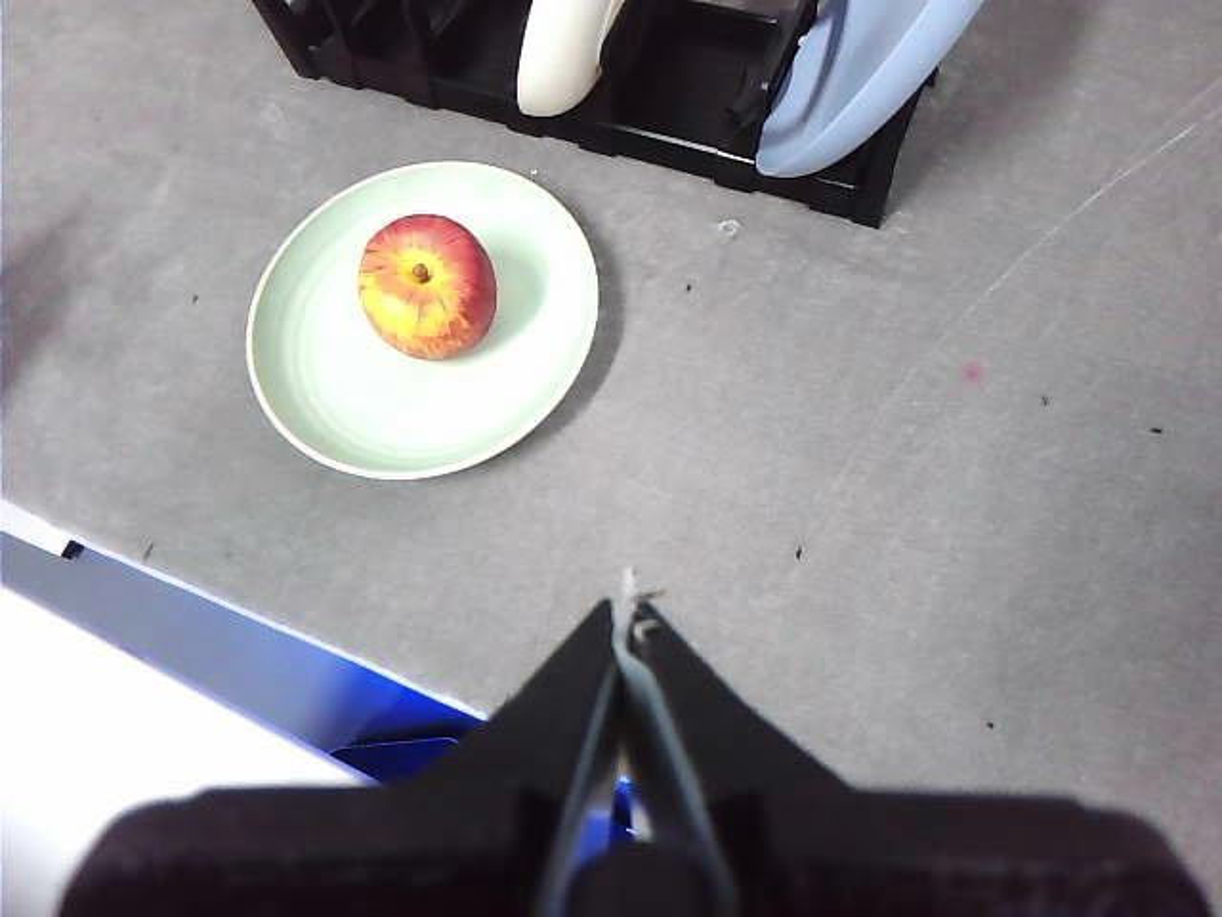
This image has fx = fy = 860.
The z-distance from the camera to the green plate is 0.476 m.
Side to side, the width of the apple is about 0.068 m.
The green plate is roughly 0.194 m across.
